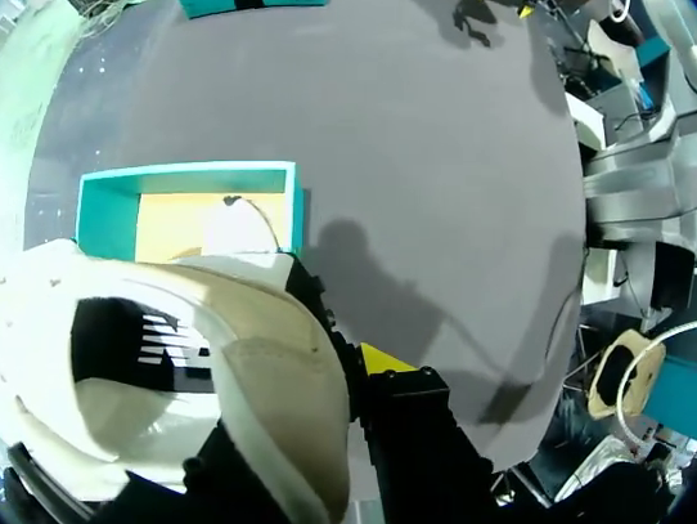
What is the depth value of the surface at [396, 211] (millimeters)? about 397 mm
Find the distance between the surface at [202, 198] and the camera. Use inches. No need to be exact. about 14 in
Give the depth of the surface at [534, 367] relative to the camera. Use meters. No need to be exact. about 0.45 m
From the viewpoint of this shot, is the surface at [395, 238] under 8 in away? no
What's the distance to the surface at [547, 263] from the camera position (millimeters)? about 436 mm
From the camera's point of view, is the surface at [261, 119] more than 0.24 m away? yes
